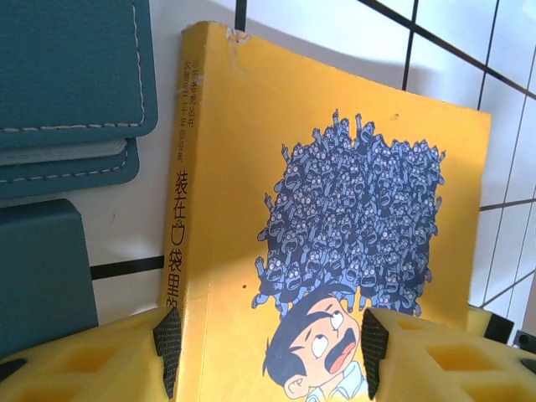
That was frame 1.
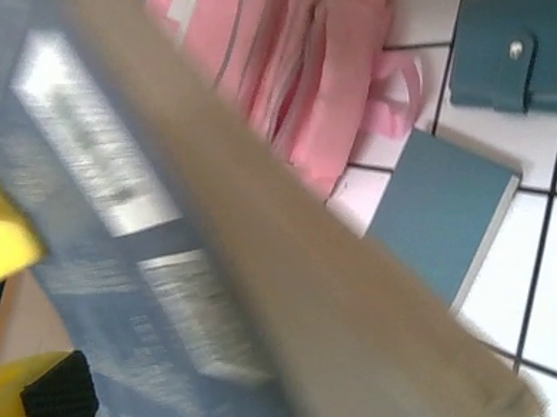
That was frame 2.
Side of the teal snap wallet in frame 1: left.
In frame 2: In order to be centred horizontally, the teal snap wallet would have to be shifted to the left.
